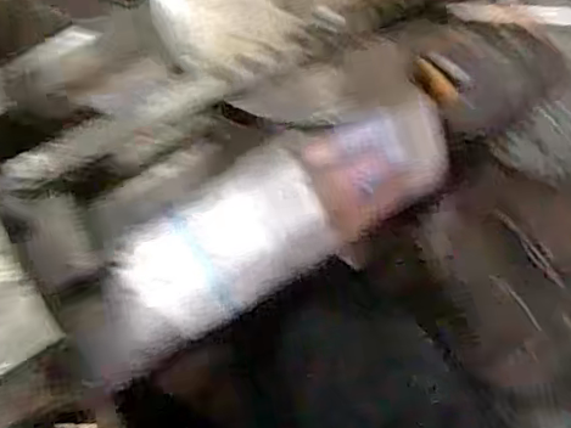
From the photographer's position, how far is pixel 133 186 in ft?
1.646

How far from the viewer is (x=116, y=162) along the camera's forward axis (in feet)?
1.614

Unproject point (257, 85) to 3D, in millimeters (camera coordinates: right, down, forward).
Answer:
(-20, -89, 497)

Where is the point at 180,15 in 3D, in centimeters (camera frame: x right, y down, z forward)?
(-7.5, -14.2, 50.5)

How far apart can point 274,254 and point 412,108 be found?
0.548 ft

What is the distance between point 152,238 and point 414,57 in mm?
253

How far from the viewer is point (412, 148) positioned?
2.037ft

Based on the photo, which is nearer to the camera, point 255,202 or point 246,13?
point 246,13

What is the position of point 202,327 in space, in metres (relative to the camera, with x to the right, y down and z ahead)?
(-0.069, 0.092, 0.589)

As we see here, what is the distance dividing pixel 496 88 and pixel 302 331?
0.920 feet

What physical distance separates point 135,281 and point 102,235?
0.073 meters

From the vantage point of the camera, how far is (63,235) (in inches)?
18.37

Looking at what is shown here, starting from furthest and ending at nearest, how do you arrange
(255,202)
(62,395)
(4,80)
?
(255,202) > (4,80) > (62,395)

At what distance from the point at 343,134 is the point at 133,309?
8.56 inches

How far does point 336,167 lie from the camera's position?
0.597 m

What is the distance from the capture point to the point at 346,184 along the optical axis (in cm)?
60.7

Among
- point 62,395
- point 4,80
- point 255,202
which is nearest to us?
point 62,395

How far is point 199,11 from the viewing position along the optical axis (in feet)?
1.670

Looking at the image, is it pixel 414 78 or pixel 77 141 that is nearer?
pixel 77 141

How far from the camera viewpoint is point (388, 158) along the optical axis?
2.009ft

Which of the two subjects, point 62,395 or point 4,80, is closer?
point 62,395

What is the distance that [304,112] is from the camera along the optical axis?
0.564 meters
